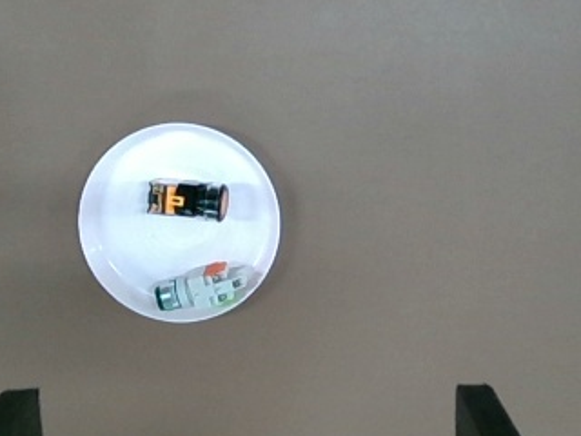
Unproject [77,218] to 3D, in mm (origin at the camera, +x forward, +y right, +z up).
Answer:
(665, -200, 0)

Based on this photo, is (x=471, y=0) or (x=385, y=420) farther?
(x=385, y=420)

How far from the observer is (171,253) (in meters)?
0.666

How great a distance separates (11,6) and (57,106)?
10.0 cm

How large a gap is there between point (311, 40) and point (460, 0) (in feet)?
0.458

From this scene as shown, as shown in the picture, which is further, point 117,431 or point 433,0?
point 117,431

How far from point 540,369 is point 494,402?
58.7cm

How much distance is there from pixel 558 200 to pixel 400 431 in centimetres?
26.6

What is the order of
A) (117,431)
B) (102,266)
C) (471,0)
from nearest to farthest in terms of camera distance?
(471,0), (102,266), (117,431)

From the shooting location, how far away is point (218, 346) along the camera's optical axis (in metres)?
0.684

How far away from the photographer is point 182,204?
624 mm

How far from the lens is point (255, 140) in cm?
64.7

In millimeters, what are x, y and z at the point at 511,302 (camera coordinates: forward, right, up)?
(671, 208, -78)

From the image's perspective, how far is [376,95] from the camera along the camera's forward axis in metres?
0.636

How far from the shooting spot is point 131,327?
683mm

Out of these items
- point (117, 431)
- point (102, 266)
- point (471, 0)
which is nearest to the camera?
point (471, 0)

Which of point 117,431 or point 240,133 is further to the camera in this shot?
point 117,431

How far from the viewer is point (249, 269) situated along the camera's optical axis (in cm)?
65.5

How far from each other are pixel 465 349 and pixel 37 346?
40.8cm

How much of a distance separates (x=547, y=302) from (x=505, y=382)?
8.7cm

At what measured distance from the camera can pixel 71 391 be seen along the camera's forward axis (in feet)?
2.282

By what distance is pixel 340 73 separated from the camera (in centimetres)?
63.3

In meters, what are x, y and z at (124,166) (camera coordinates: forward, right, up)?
(0.649, -0.153, 0.049)
